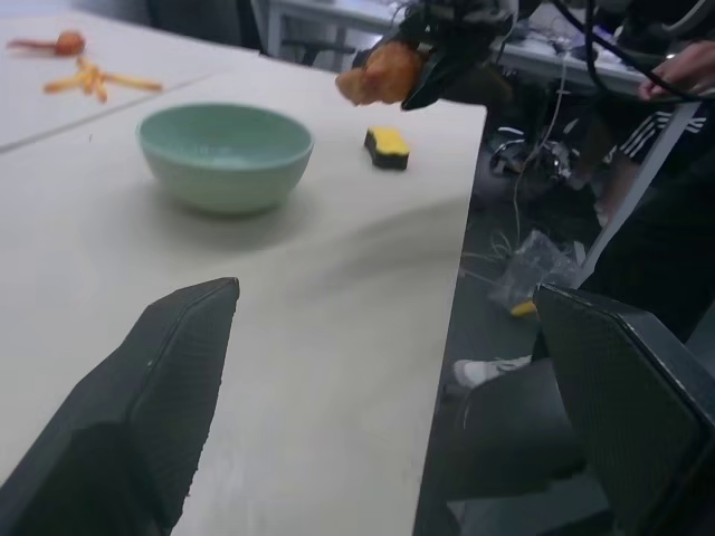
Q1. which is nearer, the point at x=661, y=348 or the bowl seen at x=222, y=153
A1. the point at x=661, y=348

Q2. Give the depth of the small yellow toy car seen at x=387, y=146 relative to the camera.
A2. 44.8 centimetres

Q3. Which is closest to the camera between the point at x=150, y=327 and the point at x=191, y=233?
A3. the point at x=150, y=327

